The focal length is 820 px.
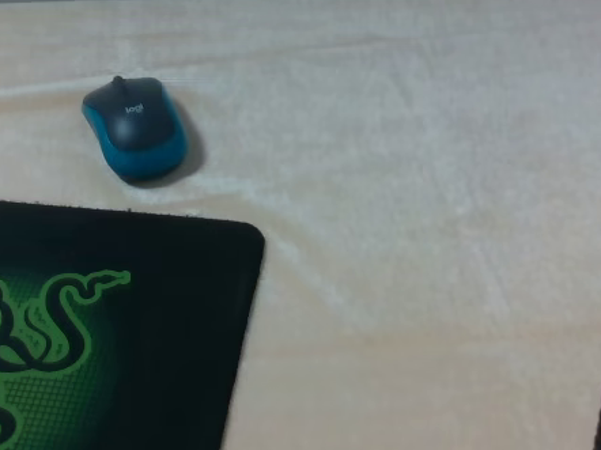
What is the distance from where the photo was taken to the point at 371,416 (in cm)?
41.1

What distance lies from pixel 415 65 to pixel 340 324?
23.3 cm

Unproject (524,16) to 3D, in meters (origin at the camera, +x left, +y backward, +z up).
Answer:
(-0.167, -0.634, 0.156)

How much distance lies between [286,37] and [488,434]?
1.125 ft

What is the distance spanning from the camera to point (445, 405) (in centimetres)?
41.5

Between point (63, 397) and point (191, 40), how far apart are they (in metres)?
0.314

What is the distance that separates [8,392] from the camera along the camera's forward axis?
1.359 ft

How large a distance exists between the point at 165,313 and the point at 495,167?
22.8 cm

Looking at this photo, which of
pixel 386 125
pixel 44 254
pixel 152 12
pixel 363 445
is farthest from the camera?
pixel 152 12

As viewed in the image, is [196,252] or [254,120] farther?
[254,120]

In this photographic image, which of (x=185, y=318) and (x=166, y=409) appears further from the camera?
(x=185, y=318)

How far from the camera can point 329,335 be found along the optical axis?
44.3cm

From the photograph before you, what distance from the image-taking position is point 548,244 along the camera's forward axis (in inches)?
19.09

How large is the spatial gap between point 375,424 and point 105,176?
9.38 inches

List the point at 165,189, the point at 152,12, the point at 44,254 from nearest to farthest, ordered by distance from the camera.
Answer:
the point at 44,254, the point at 165,189, the point at 152,12

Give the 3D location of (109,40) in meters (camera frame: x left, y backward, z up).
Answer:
(0.146, -0.624, 0.142)

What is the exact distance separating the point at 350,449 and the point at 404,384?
0.153ft

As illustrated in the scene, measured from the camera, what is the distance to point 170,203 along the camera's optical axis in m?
0.507

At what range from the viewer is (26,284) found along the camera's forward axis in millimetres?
461

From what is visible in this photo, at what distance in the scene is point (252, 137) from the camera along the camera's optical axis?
1.799 feet

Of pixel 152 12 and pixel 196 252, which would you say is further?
pixel 152 12

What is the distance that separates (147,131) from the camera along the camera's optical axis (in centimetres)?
50.4

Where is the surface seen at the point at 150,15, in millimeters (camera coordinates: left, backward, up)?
(119, -645, 165)
